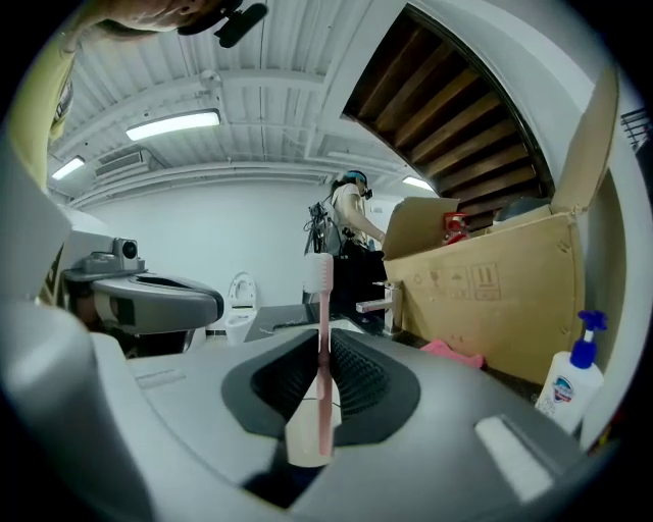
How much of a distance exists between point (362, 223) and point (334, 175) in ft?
6.83

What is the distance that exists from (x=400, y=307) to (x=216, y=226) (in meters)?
2.77

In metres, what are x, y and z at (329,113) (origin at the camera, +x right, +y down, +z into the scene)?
(0.024, -1.568, 1.319)

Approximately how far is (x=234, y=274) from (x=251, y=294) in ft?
1.45

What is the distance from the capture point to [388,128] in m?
1.41

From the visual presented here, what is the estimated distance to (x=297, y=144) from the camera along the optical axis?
2.07 meters

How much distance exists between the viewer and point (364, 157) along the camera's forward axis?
208.2 cm

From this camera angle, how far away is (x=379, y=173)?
2671 mm

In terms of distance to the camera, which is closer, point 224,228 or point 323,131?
point 323,131

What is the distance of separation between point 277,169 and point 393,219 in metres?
2.33

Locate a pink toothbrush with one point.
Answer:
(324, 327)

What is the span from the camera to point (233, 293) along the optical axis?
2085 millimetres

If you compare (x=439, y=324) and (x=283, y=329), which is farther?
(x=283, y=329)

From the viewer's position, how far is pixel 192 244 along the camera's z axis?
2077 millimetres

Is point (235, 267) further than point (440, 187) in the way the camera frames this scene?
Yes

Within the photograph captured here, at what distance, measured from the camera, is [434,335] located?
0.34 metres

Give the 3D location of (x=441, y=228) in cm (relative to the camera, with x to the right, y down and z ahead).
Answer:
(55.4, -14.1, 64.4)

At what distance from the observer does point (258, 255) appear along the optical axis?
7.734 ft
